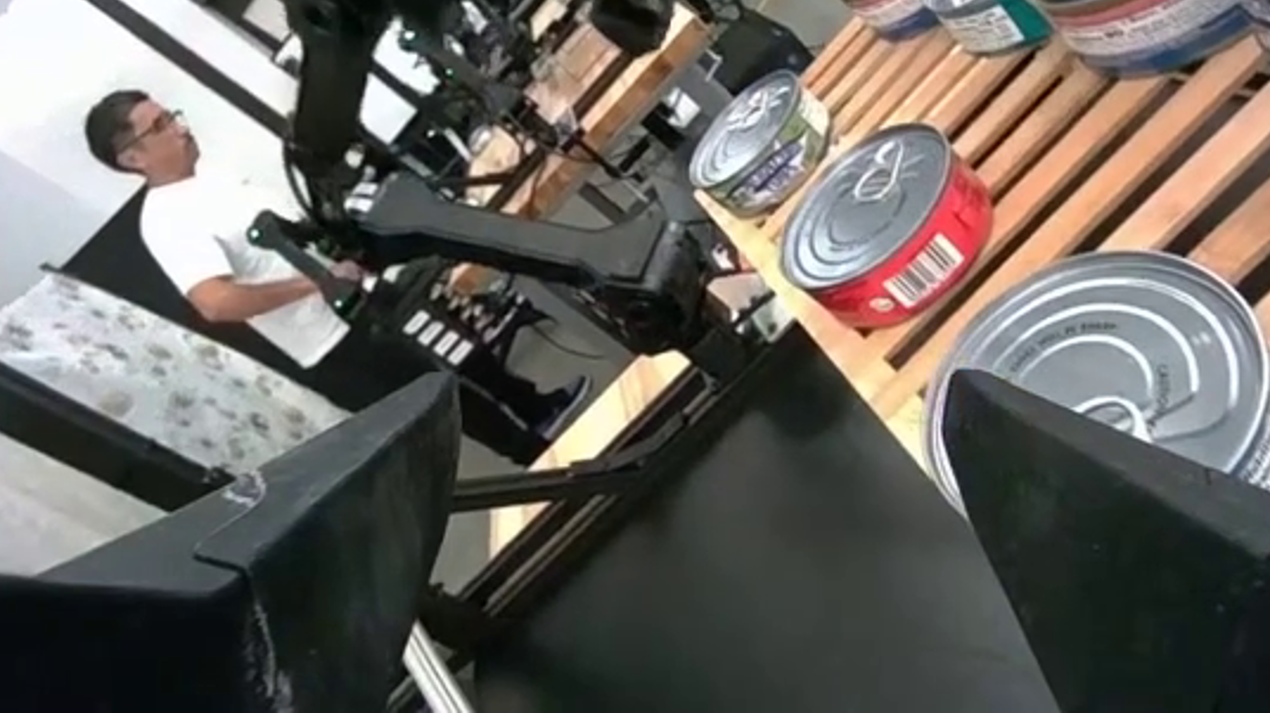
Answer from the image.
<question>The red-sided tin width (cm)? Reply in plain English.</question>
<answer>Around 7.6 centimetres, I'd say.</answer>
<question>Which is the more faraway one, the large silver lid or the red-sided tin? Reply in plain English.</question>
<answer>The red-sided tin lies farther out.</answer>
